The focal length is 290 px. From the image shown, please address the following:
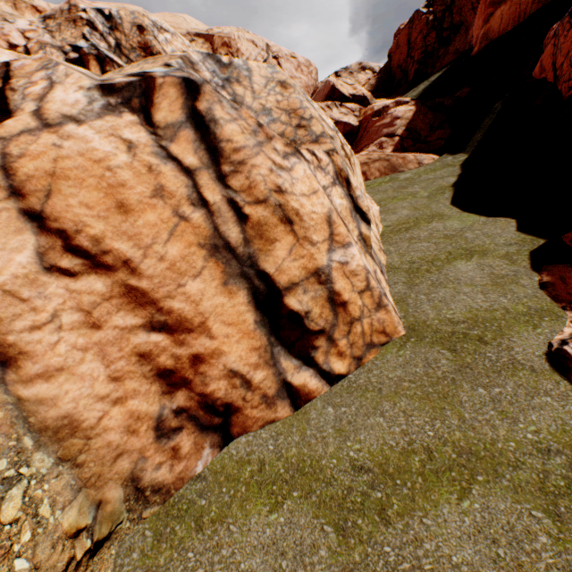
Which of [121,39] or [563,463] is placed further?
[121,39]

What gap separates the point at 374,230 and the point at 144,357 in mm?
8706

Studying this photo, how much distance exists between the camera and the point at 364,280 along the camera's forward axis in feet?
23.6

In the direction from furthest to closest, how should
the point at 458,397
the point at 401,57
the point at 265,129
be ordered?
the point at 401,57
the point at 265,129
the point at 458,397

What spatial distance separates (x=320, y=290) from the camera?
21.6 ft

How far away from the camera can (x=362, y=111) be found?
26875 mm

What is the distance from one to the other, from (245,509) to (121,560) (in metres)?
2.06

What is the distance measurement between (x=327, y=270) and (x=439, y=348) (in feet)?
10.4

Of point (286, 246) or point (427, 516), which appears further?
point (286, 246)

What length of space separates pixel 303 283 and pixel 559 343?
213 inches

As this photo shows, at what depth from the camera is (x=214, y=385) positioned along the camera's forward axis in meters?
5.61

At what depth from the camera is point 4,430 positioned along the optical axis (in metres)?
3.94

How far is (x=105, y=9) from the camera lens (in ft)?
123

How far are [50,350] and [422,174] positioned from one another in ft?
59.3

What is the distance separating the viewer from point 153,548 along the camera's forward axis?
4629 millimetres

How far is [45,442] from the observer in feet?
14.2

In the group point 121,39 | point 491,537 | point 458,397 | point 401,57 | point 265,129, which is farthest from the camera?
point 401,57

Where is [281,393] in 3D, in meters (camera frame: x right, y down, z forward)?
(-0.10, 2.29, 6.09)

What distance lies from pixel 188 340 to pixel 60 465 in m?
2.58

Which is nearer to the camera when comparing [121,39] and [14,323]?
[14,323]

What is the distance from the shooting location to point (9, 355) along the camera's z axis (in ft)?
14.0

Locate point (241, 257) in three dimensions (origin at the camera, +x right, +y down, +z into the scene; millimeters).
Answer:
(-925, -589, 5980)

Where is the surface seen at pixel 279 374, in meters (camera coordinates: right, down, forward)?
(-0.14, 1.88, 6.11)
